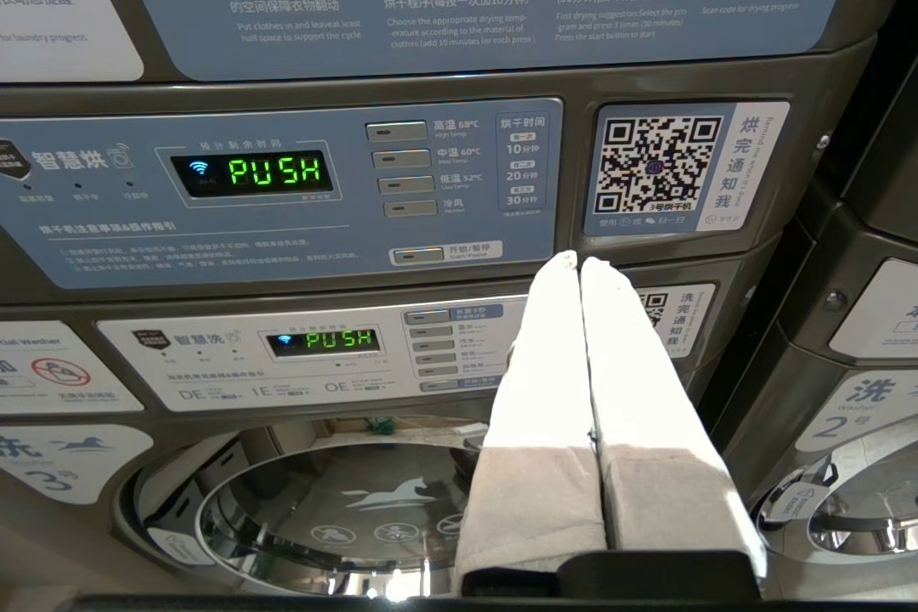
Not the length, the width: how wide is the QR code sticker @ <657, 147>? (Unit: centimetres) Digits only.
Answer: 6.2
